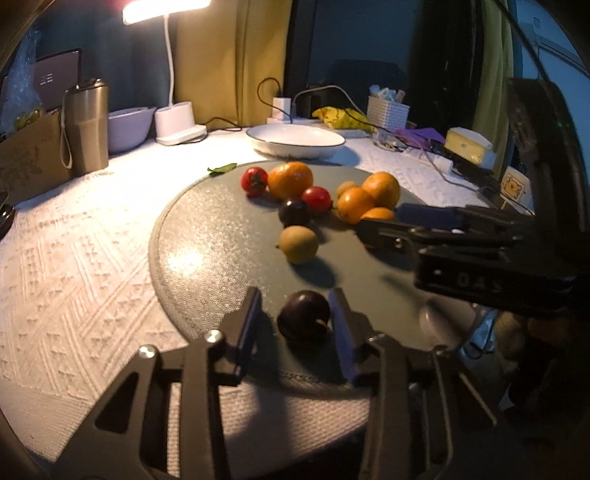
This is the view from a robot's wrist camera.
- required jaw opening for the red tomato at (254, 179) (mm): 27
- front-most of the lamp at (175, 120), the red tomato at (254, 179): red tomato
